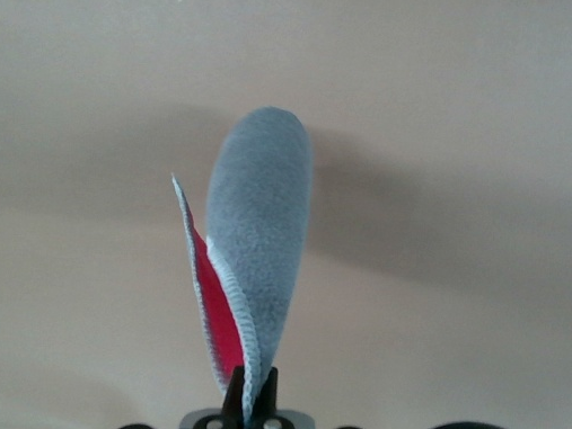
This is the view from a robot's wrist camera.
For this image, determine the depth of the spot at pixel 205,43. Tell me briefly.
Estimated at 463 millimetres.

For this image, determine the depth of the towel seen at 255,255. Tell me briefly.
Estimated at 153 millimetres.

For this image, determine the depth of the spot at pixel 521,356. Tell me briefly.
Estimated at 562 millimetres.

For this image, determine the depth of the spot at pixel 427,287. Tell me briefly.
Estimated at 538 millimetres.

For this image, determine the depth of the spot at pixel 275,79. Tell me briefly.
Estimated at 471 millimetres.

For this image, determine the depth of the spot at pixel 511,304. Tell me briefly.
Estimated at 539 millimetres.

